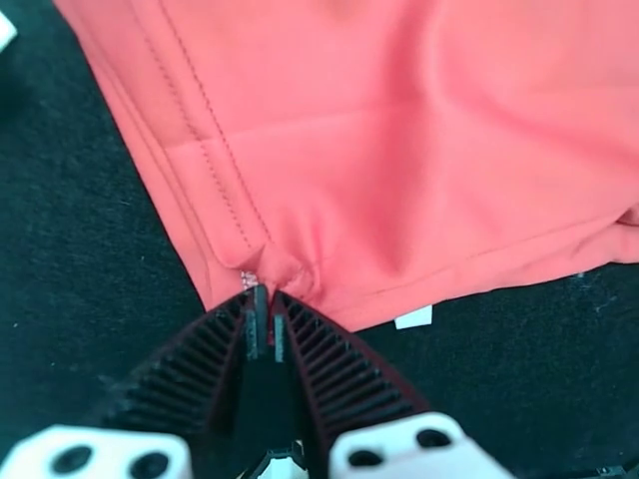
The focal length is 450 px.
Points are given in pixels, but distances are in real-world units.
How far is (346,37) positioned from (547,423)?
0.645 ft

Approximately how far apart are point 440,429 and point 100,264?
5.02 inches

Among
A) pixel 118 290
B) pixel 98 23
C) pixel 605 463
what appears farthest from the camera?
pixel 605 463

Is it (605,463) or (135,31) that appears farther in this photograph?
(605,463)

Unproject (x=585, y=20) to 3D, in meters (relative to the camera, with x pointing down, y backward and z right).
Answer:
(-0.059, -0.126, 0.077)

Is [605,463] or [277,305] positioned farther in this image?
[605,463]

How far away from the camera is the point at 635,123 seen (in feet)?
0.46

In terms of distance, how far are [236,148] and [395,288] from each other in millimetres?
71

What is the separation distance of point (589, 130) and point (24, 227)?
0.18 m

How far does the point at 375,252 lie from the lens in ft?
0.49

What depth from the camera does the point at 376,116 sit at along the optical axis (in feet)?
0.44

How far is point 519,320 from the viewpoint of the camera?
0.18m

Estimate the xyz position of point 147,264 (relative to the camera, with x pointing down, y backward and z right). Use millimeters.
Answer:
(11, -160, -57)

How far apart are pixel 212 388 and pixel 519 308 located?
13.3 centimetres

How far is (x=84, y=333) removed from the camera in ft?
0.57

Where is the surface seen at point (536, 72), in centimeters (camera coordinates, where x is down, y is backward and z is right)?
(-4.6, -13.1, 6.6)

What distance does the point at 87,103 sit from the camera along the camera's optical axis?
133mm

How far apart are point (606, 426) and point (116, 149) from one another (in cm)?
24.7

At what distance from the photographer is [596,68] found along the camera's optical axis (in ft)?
0.44

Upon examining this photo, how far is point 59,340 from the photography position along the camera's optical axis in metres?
0.18

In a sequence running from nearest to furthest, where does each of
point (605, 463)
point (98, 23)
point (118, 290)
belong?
point (98, 23), point (118, 290), point (605, 463)

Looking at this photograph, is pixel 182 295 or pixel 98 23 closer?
pixel 98 23

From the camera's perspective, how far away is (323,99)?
0.13 meters
